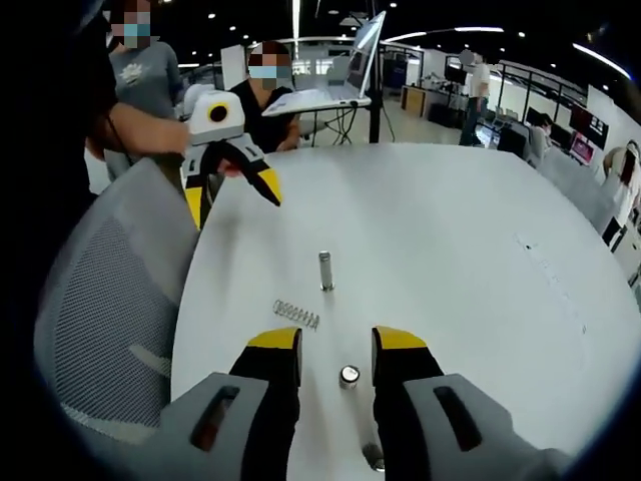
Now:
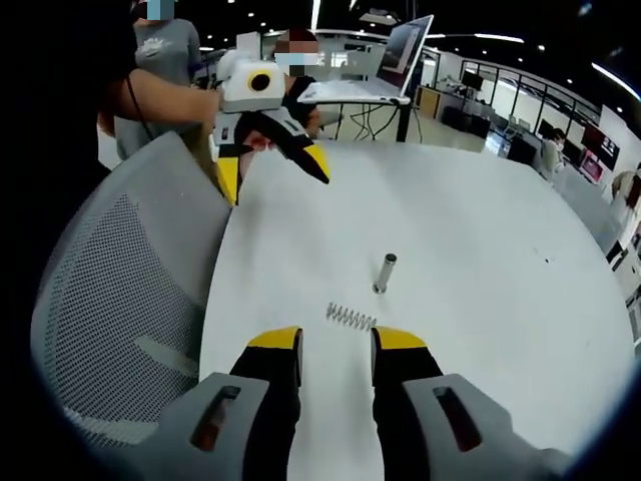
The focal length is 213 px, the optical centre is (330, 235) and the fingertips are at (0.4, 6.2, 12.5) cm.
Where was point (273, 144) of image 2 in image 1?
[239, 170]
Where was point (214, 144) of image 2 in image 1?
[183, 176]
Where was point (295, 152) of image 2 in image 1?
[254, 177]
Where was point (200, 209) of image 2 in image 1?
[177, 230]
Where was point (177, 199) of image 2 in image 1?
[157, 221]
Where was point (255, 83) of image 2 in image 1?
[214, 115]
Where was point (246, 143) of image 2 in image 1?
[219, 170]
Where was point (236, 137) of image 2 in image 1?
[202, 168]
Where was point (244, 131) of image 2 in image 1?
[214, 160]
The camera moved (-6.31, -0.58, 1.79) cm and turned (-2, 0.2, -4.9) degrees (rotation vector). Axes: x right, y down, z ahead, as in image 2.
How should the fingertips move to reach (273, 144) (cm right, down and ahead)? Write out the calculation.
In image 1: (239, 170)
Lens distortion: too large to triangulate
Estimated depth ≈ 25.1 cm
Right of the camera ≈ -7.3 cm
Down from the camera ≈ -11.7 cm
From the fingertips = (right, down, depth) - fingertips = (-7.3, -11.7, 25.1) - (0.4, 6.2, 12.5) = (-7.7, -17.9, 12.6) cm
If I closed now, would that point be between the fingertips? no
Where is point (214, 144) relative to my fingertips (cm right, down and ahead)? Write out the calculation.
In image 1: (183, 176)
Lens distortion: too large to triangulate
Estimated depth ≈ 17.9 cm
Right of the camera ≈ -11.8 cm
Down from the camera ≈ -9.2 cm
From the fingertips = (right, down, depth) - fingertips = (-11.8, -9.2, 17.9) - (0.4, 6.2, 12.5) = (-12.2, -15.4, 5.4) cm
If I closed now, would that point be between the fingertips? no
